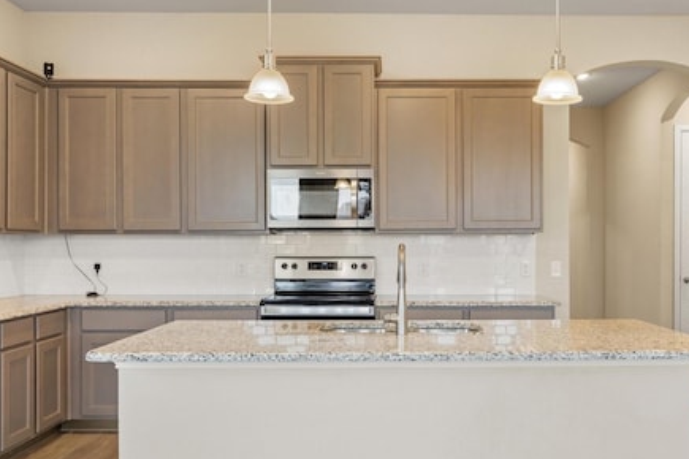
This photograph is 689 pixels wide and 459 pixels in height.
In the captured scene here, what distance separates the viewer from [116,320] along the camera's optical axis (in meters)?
4.45

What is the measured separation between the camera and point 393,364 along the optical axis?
241cm

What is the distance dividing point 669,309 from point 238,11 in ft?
14.9

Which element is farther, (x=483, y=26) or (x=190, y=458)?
(x=483, y=26)

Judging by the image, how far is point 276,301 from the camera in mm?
4374

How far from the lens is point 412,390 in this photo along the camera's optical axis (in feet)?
8.14

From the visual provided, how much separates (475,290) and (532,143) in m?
1.14

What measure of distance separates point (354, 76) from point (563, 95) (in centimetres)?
201

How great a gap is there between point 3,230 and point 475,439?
3246 mm

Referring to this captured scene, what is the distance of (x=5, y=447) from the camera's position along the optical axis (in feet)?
12.5

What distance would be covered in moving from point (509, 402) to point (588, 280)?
5977 mm

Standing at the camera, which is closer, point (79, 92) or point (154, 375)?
point (154, 375)

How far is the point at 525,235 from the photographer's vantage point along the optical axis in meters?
4.80

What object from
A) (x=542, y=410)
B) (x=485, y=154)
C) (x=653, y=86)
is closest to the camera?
(x=542, y=410)

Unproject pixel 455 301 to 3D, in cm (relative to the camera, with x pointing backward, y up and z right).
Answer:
(-434, -47, 73)

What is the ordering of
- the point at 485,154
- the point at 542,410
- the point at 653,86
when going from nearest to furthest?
the point at 542,410
the point at 485,154
the point at 653,86

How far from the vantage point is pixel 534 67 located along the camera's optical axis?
4.84 m

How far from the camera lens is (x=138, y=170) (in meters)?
4.68

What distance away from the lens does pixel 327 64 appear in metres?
4.51

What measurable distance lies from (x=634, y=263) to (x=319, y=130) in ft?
13.5

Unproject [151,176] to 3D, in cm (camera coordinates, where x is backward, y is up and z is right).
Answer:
(-467, 36, -130)

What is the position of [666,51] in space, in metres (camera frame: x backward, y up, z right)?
(-4.79, 1.32, 2.38)

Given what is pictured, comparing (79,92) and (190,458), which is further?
(79,92)
